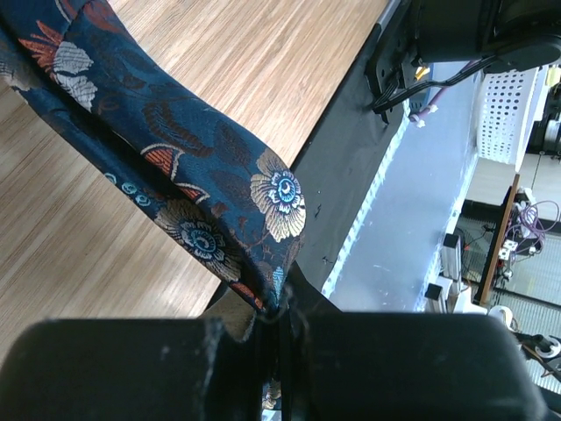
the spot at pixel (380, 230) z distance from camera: 0.379 m
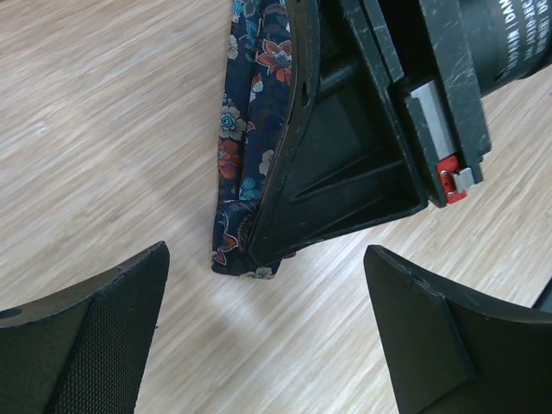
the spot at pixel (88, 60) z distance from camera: 0.216 m
